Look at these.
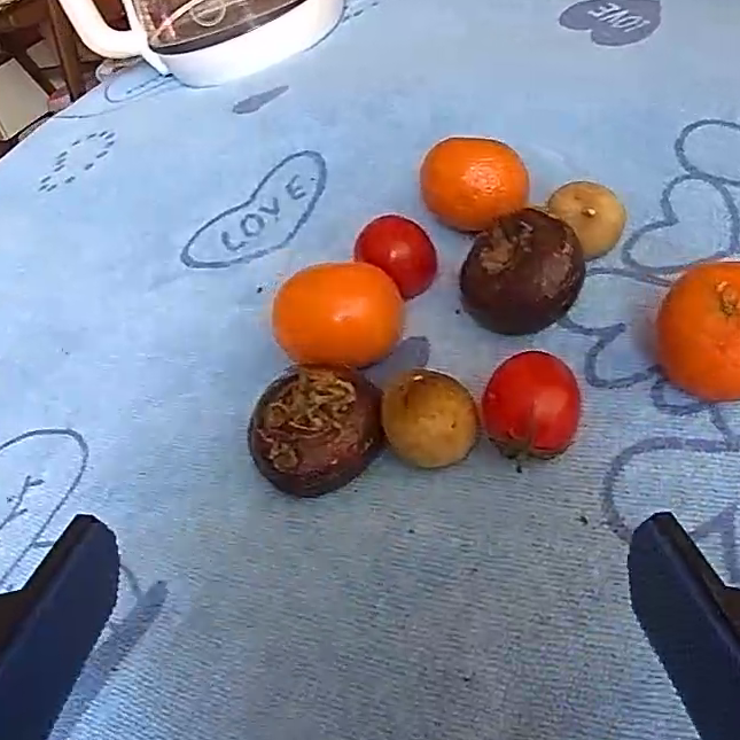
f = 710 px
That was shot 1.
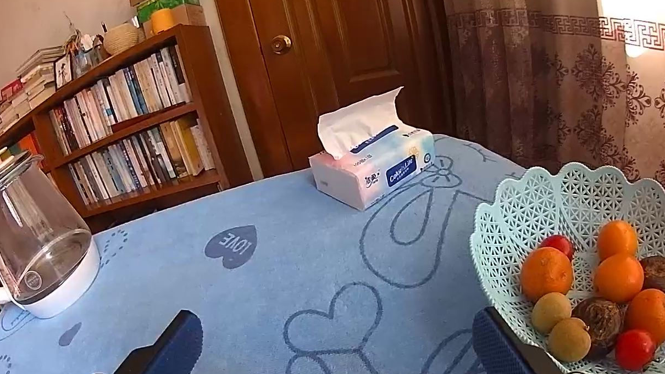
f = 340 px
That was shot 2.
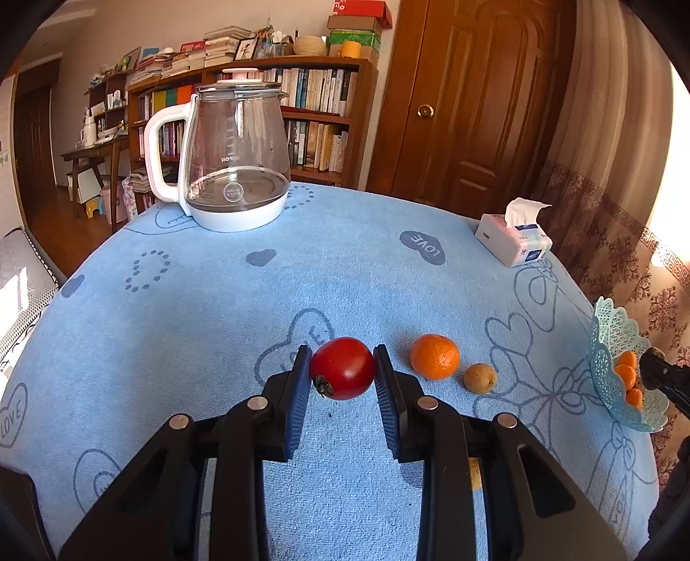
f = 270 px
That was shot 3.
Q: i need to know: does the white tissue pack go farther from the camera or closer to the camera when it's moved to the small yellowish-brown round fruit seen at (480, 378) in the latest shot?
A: closer
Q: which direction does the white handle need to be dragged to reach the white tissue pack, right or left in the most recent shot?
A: right
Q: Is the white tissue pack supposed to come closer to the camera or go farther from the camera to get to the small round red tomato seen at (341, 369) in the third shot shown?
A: closer
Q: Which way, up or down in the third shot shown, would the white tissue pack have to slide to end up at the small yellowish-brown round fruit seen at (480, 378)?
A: down
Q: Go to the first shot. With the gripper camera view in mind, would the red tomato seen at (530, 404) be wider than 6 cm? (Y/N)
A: N
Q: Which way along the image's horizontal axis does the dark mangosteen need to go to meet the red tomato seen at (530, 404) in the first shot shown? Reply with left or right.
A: right
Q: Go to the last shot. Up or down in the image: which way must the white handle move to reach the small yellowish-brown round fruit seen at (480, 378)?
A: down
